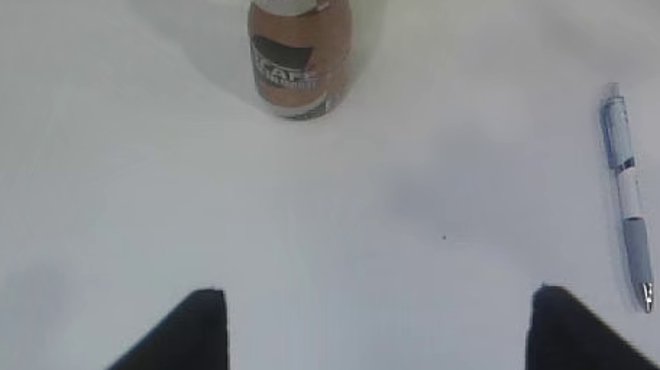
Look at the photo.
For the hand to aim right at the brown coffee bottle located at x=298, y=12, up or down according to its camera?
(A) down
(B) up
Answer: B
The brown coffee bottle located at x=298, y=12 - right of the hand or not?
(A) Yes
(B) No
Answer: B
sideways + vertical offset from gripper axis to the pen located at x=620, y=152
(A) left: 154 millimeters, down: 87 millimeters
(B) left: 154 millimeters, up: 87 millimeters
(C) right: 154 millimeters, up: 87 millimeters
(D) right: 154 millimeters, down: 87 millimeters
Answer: D
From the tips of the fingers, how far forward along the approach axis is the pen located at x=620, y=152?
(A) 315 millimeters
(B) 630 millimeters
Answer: A
